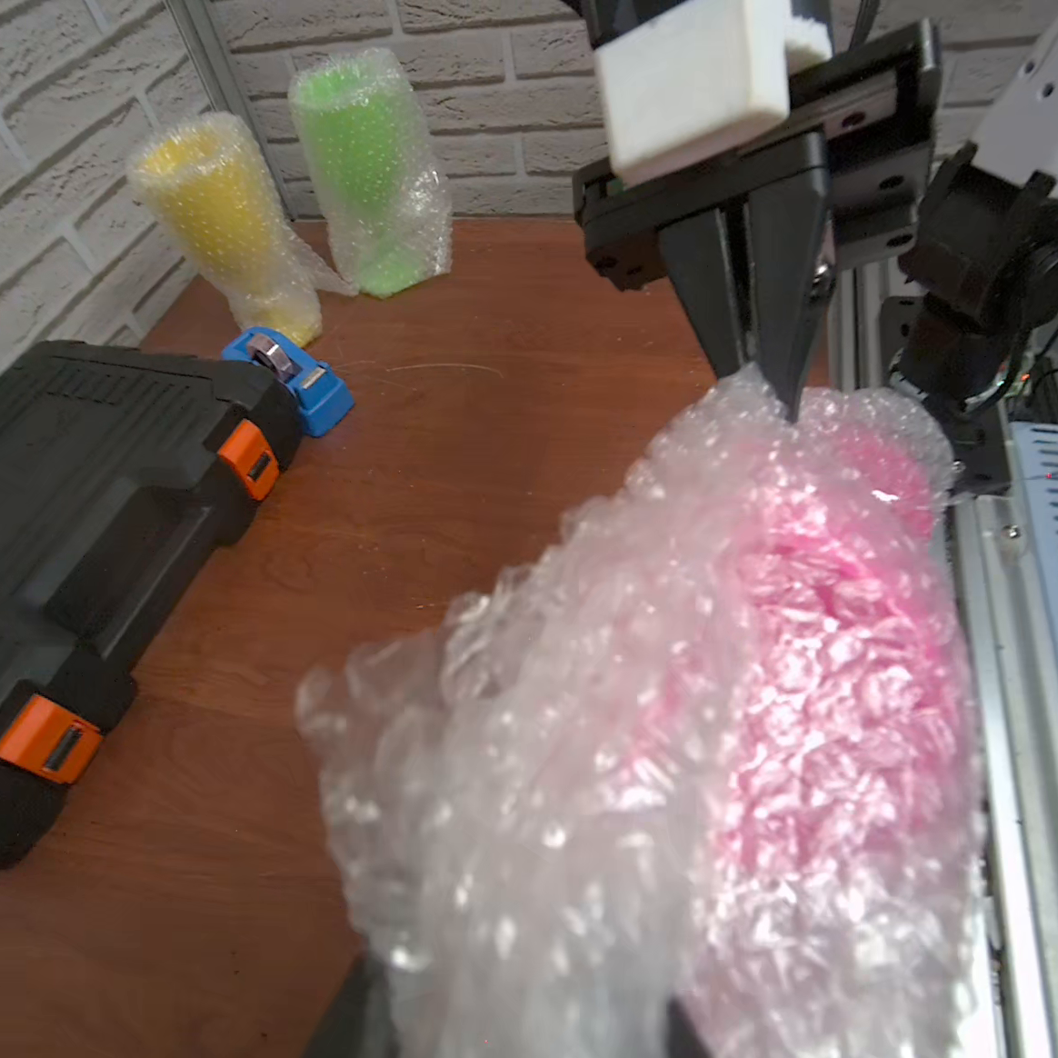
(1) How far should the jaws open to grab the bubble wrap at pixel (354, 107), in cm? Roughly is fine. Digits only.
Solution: 12
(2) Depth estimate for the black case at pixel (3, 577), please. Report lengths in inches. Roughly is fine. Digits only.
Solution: 16
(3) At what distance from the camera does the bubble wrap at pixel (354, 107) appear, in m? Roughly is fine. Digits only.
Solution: 0.54
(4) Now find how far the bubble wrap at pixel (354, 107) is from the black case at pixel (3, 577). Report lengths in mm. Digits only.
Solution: 456
